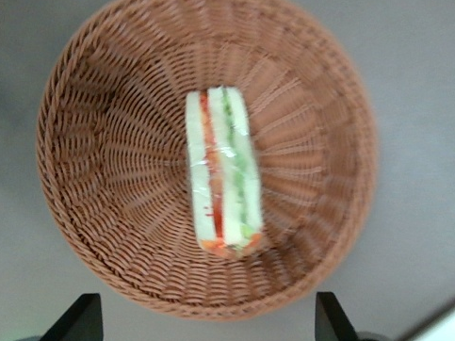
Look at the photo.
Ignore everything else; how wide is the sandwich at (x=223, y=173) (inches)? Edge to edge, the sandwich at (x=223, y=173) spans 2 inches.
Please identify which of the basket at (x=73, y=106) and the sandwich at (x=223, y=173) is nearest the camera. Of the basket at (x=73, y=106) and the sandwich at (x=223, y=173), the one in front from the camera's view is the sandwich.
